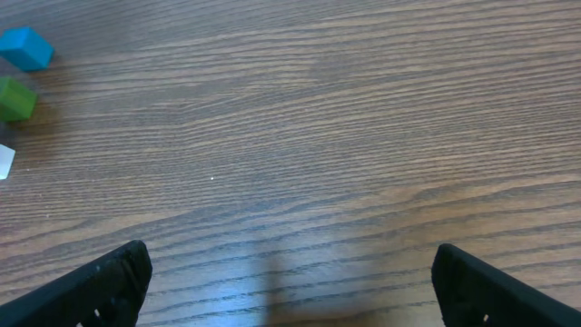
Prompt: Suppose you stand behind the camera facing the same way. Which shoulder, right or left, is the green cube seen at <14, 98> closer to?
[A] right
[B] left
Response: B

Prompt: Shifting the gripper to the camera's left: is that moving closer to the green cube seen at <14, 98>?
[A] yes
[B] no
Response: A

